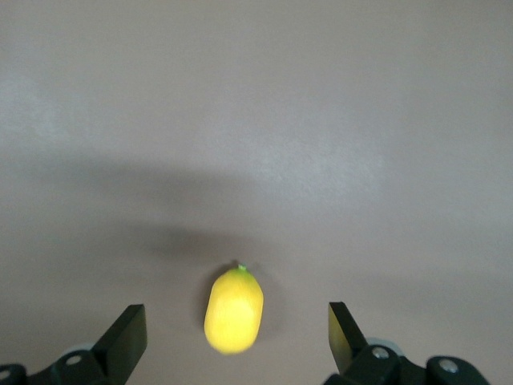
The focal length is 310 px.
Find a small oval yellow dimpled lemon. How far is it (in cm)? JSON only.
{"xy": [236, 302], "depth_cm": 30.1}
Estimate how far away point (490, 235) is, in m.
0.369
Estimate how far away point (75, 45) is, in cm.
33.4
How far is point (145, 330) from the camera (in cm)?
15.0
